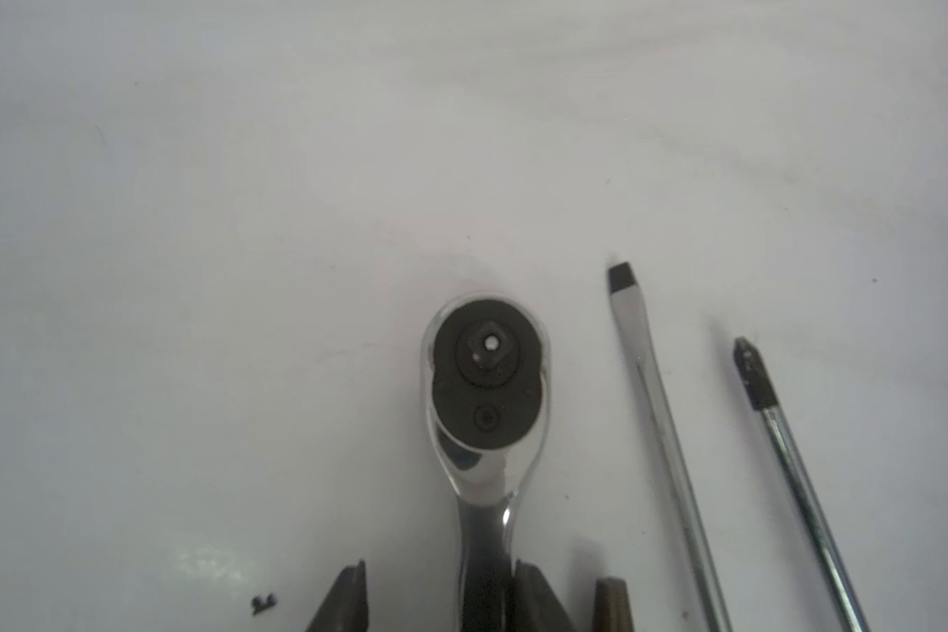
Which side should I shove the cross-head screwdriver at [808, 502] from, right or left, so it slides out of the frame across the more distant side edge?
Right.
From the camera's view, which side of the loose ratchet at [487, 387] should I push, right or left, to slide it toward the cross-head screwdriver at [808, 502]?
Left.
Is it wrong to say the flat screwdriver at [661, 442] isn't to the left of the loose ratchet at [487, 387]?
No.
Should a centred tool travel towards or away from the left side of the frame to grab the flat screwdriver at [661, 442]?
Away from.
